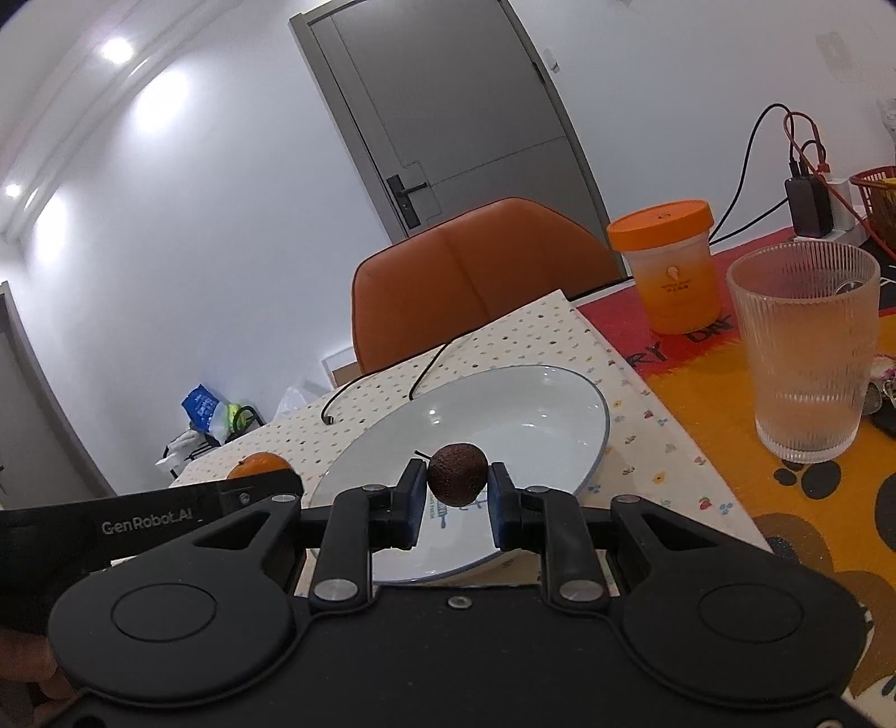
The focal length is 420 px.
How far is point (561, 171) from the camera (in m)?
1.559
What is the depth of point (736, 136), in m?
0.624
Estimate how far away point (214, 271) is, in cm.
169.4
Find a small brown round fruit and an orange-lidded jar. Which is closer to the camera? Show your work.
Small brown round fruit: pixel (458, 474), depth ~ 13.7 cm
Orange-lidded jar: pixel (670, 264), depth ~ 31.4 cm
Comparison: 13.7 < 31.4
Closer: small brown round fruit
